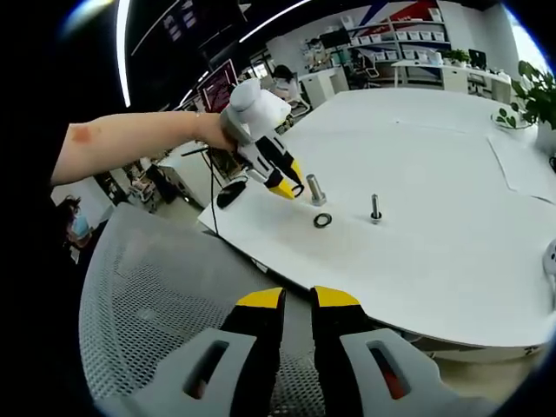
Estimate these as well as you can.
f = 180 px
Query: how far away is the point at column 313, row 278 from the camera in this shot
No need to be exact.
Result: 11 in
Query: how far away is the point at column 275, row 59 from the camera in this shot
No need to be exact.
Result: 132 in
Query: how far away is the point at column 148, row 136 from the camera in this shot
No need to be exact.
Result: 8 in
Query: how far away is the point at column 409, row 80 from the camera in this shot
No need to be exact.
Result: 113 in
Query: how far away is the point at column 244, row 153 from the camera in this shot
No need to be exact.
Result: 10 in
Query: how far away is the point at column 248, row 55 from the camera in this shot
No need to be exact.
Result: 126 in
